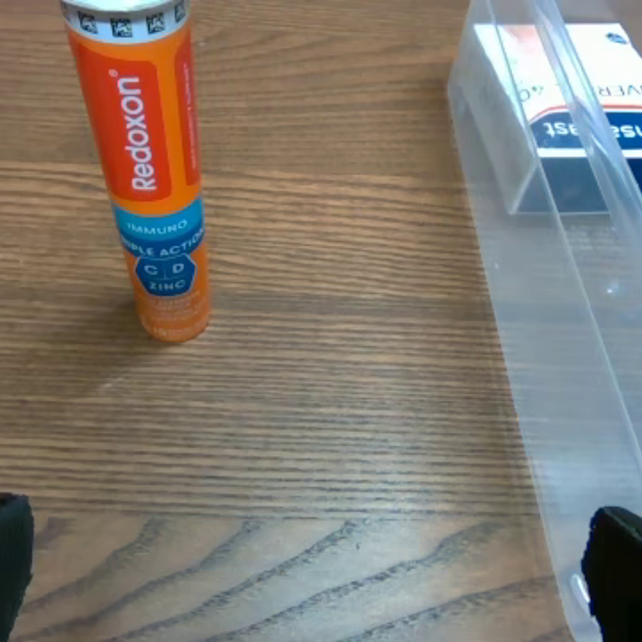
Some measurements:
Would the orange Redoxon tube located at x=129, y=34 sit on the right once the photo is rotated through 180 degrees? Yes
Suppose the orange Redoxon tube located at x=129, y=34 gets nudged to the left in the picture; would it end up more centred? No
